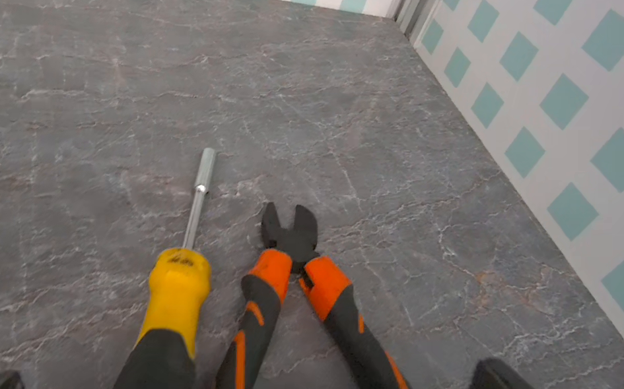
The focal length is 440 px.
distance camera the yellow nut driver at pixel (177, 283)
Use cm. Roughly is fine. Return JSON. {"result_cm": 18}
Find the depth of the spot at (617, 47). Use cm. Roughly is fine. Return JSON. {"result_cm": 34}
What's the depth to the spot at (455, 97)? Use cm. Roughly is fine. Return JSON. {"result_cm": 49}
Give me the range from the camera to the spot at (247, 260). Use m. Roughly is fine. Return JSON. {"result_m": 0.23}
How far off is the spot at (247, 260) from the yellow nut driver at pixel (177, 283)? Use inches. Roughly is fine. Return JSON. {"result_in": 2}
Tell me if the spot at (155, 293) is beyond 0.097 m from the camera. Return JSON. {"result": true}
